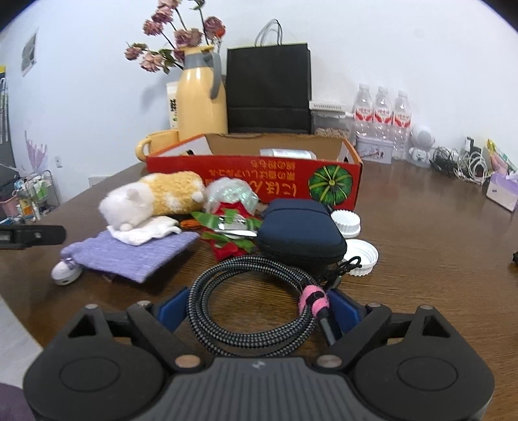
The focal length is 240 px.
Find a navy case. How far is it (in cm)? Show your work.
Pixel: (297, 233)
Edge pixels: (258, 230), (341, 234)
Size in the image = sqrt((341 - 258)**2 + (234 - 230)**2) = 83 px
Physical size ~ 6.4 cm
Depth = focal length * physical size / size in the image = 240 * 6.4 / 83 = 18.5 cm
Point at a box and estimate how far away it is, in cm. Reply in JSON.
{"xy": [328, 180], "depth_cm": 30.1}
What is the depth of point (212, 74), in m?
0.52
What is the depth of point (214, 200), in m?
0.26
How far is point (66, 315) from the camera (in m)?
0.16
